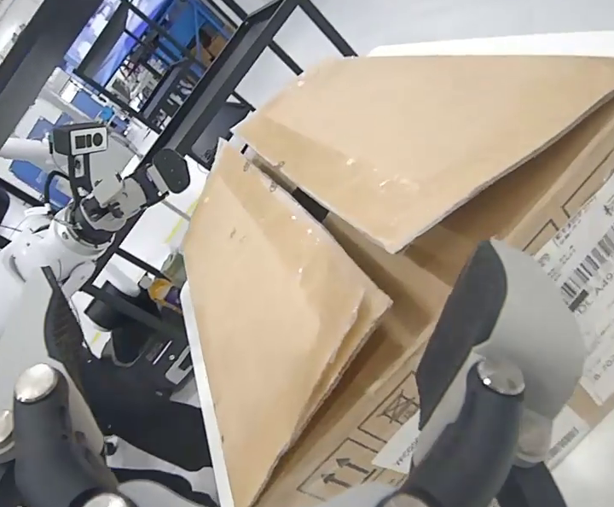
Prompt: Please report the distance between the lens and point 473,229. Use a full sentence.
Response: In camera coordinates, point 473,229 has a depth of 165mm.

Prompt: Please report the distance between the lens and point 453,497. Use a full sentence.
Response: In camera coordinates, point 453,497 has a depth of 65mm.

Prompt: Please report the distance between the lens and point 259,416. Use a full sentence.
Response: In camera coordinates, point 259,416 has a depth of 188mm.

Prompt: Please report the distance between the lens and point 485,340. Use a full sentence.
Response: In camera coordinates, point 485,340 has a depth of 81mm.

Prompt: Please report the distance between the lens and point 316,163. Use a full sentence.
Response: In camera coordinates, point 316,163 has a depth of 229mm.

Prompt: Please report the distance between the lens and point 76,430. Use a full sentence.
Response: In camera coordinates, point 76,430 has a depth of 74mm.

